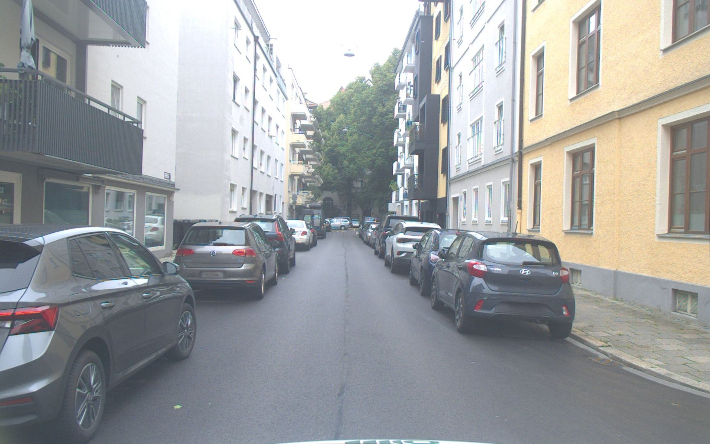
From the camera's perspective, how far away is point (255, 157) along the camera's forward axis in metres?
40.0

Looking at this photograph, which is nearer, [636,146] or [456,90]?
[636,146]

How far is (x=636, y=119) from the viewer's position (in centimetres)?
1221

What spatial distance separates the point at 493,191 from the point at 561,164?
294 inches

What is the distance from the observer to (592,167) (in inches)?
572

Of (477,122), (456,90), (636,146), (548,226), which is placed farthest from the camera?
(456,90)

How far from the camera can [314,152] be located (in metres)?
71.8

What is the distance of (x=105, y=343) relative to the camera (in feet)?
14.5

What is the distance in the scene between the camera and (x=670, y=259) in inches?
429

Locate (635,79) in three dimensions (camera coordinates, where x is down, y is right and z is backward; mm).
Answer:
(-2745, 5699, -12365)

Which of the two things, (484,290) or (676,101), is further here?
(676,101)

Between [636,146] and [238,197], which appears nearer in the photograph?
[636,146]

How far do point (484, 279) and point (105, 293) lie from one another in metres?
5.57

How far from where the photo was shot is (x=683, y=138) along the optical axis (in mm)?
11210

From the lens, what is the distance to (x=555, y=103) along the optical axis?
16952 mm

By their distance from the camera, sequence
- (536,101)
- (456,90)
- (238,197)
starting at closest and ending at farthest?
1. (536,101)
2. (456,90)
3. (238,197)

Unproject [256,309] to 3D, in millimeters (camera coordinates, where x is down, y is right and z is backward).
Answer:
(1592, -1918, -11015)

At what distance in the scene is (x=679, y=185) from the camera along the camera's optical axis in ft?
36.4

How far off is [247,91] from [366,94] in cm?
3101

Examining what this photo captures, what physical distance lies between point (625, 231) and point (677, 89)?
10.4 feet

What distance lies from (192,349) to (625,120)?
1019 cm

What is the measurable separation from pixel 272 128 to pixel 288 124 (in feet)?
32.4

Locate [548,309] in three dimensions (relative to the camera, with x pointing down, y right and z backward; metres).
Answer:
(1.24, 2.69, -8.57)
